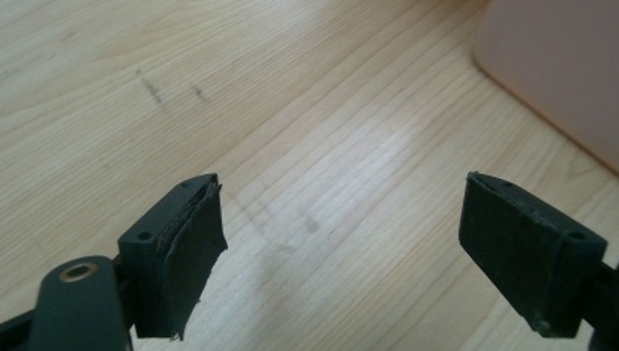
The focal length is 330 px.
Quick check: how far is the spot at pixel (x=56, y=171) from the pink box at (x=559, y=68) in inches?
10.2 inches
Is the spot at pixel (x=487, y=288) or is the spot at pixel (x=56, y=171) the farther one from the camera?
the spot at pixel (x=56, y=171)
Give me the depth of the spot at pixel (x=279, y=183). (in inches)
6.5 inches
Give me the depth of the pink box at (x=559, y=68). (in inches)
6.1 inches
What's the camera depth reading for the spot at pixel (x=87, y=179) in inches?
6.6 inches
